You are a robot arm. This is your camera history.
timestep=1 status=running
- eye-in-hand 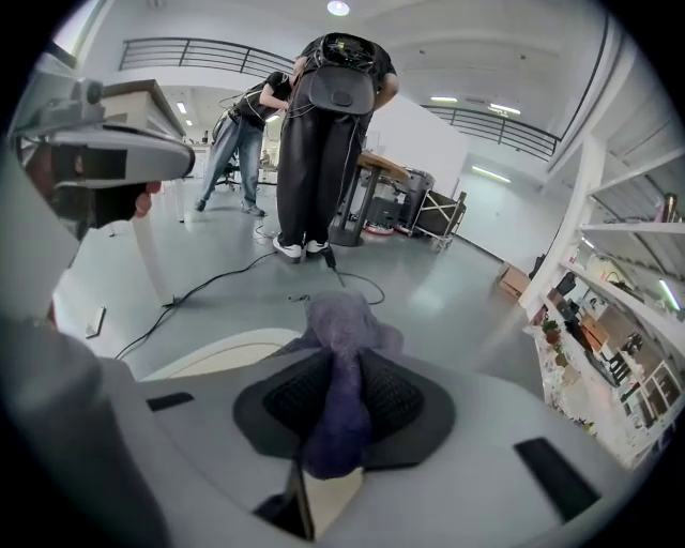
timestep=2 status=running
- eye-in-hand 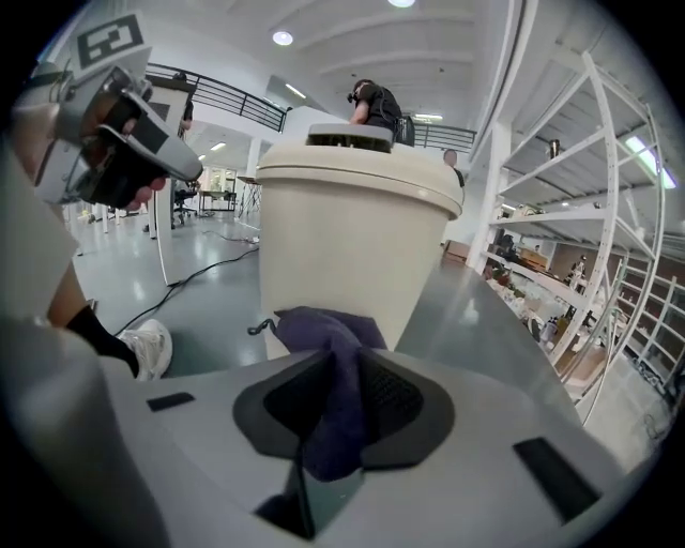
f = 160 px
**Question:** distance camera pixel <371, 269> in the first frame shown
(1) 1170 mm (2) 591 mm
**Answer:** 1

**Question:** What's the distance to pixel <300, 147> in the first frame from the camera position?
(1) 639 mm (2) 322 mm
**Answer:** 1

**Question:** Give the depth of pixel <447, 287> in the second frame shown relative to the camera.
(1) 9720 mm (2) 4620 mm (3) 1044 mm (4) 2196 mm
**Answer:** 3

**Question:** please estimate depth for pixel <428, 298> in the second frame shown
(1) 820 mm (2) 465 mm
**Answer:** 1

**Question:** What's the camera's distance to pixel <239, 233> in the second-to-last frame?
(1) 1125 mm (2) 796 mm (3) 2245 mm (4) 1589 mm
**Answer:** 1

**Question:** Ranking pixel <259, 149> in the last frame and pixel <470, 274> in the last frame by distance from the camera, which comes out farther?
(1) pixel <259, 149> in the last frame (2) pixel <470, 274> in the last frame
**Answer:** 1

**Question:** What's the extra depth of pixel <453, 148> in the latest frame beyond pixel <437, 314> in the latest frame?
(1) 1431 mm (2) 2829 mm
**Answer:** 2

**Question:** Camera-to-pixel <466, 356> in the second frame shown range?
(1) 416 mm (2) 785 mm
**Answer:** 1

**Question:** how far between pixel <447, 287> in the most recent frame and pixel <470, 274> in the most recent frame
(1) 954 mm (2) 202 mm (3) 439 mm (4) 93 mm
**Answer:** 1

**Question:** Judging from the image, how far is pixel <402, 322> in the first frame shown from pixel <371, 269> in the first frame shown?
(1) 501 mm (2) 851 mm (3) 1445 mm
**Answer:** 1

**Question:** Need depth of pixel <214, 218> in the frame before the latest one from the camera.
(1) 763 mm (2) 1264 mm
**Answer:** 2

